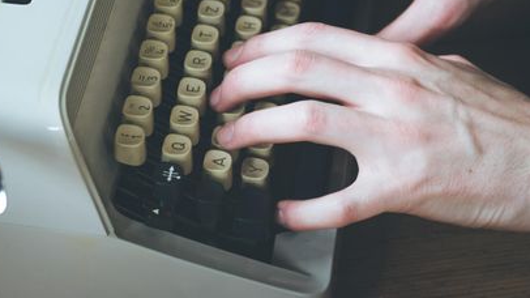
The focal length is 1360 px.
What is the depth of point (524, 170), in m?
0.70
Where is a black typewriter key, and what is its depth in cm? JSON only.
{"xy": [253, 213], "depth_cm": 72.0}
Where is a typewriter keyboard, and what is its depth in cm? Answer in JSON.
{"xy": [195, 67], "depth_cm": 75.8}
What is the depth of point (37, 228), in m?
0.69
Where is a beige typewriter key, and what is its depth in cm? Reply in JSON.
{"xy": [129, 145], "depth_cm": 70.5}
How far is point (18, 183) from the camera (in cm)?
67.5
